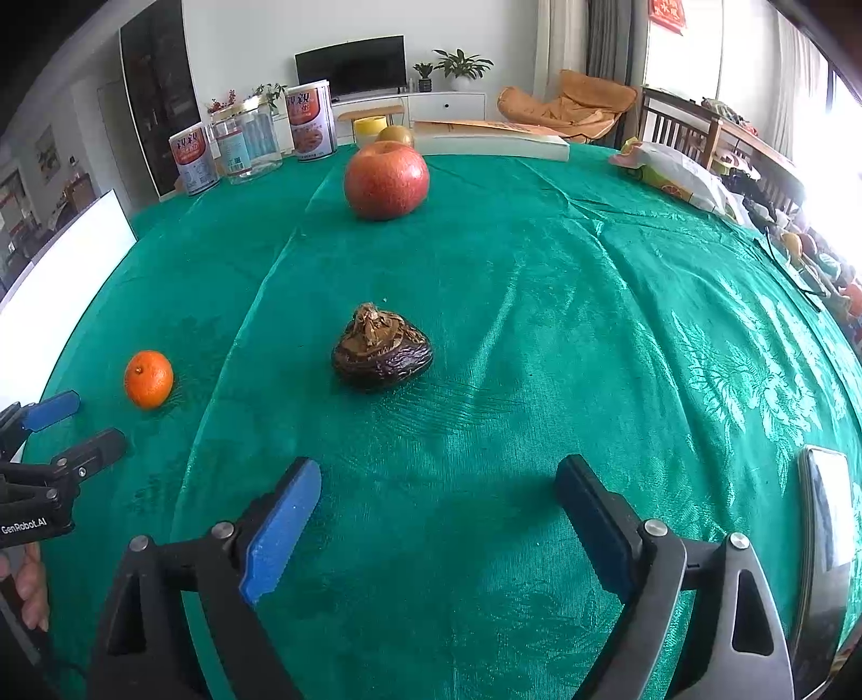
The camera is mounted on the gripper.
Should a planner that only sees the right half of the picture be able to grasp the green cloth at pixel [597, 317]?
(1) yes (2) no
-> 1
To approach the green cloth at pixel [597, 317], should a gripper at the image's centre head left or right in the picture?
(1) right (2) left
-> 1
